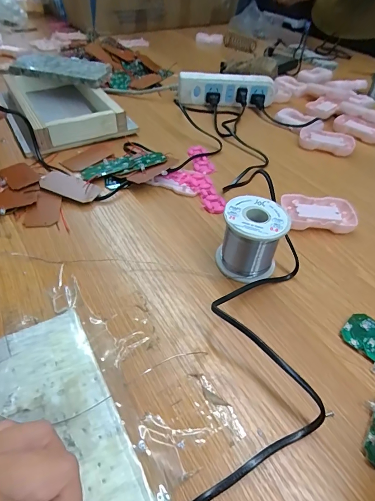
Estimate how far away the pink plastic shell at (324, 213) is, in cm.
39.9
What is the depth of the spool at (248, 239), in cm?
32.8
